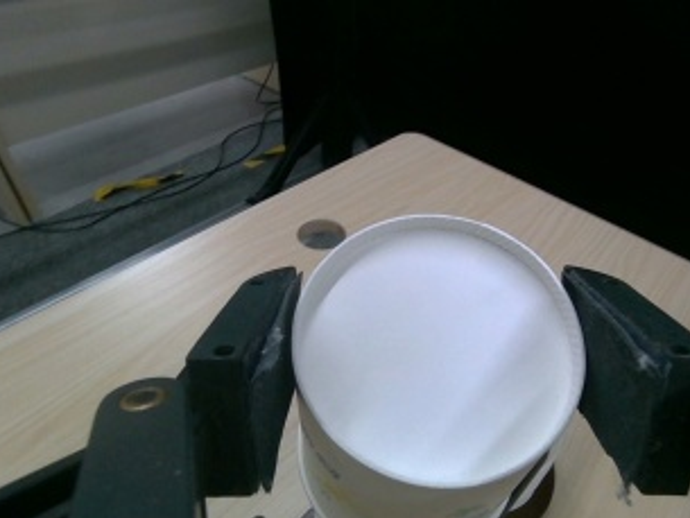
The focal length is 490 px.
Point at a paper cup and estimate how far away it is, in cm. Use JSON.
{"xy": [440, 356], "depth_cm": 8.5}
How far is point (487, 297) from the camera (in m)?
0.090
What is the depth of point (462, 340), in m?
0.086
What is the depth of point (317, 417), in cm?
7.8
